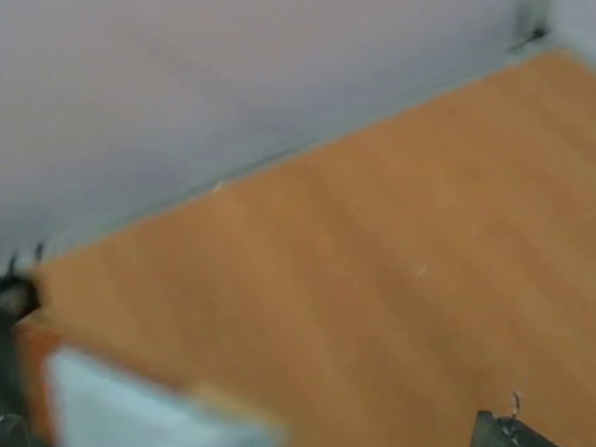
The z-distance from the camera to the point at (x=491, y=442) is 89 mm.
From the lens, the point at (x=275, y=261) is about 634 mm away.
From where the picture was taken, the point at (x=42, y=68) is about 626 mm away.
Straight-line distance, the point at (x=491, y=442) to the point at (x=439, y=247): 541 mm.
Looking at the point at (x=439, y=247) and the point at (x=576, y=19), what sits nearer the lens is the point at (x=439, y=247).
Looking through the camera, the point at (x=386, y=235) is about 638 mm away.
